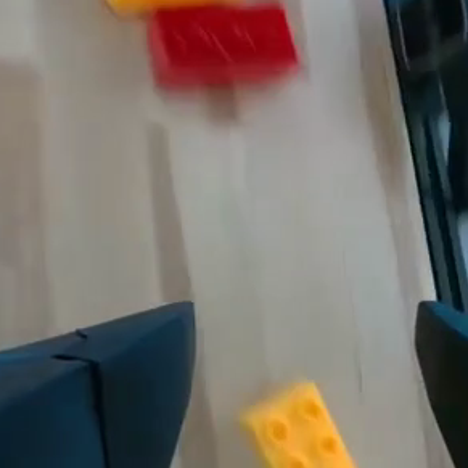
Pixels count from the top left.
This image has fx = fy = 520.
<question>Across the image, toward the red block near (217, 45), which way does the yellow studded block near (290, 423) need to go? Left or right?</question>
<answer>left</answer>
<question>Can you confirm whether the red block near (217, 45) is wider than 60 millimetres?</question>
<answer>no</answer>
